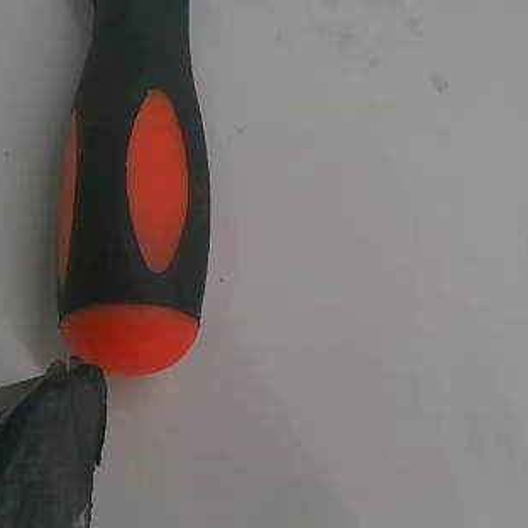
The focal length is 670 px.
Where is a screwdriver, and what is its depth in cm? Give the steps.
Pixel: (136, 159)
Endpoints: (66, 139), (203, 139)
Apparent size = 203 - 66 = 137 px
True size ≈ 2.6 cm
Distance = focal length · true size / apparent size = 670 · 2.6 / 137 = 12.7 cm
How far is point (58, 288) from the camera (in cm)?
11.9
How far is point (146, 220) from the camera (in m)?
0.121
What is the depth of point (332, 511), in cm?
14.4
